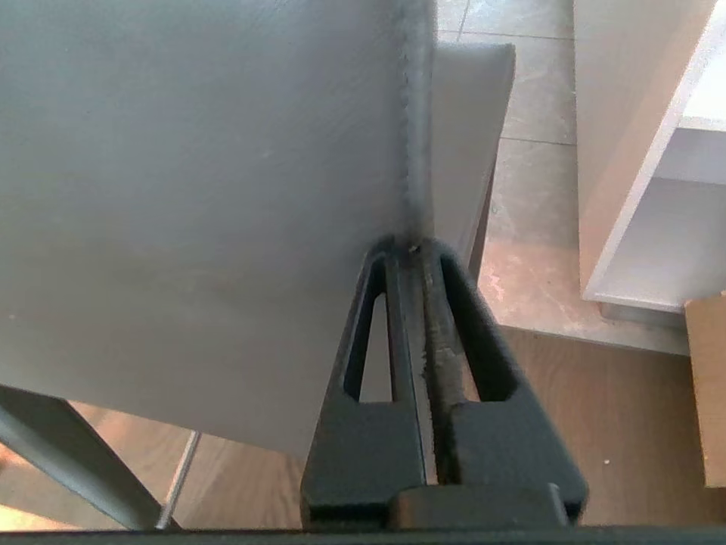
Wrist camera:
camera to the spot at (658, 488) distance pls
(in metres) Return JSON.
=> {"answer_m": 0.735}
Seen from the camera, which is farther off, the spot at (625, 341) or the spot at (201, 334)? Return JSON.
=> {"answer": "spot at (625, 341)"}
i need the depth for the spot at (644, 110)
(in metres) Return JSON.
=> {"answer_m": 0.639}
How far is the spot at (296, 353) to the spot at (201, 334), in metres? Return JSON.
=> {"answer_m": 0.039}
